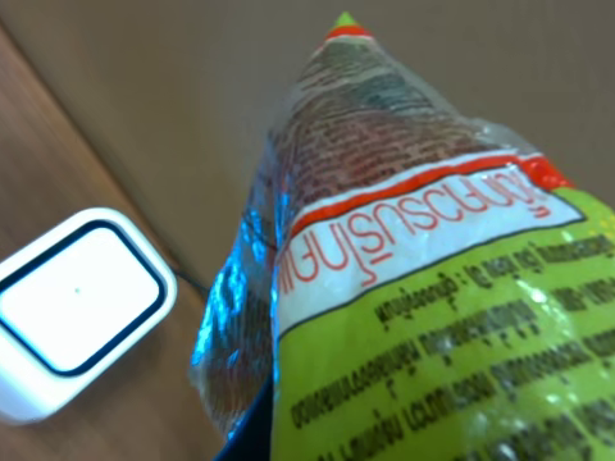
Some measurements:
Question: I need to know which is nearer the camera, point (178,169) or point (0,352).
A. point (0,352) B. point (178,169)
Answer: A

Question: Given point (221,44) and point (30,108), return the one closer to the camera.
A. point (30,108) B. point (221,44)
Answer: B

Question: Which is closest to the camera between point (154,282) and point (135,131)?
A. point (154,282) B. point (135,131)
Answer: A

Question: How far off is point (7,69) from whoever took this picture?
A. 543 millimetres B. 198 millimetres C. 327 millimetres
Answer: C

Question: how far apart point (7,69) and point (30,108)
A. 9 millimetres B. 17 millimetres C. 61 millimetres D. 32 millimetres
Answer: D

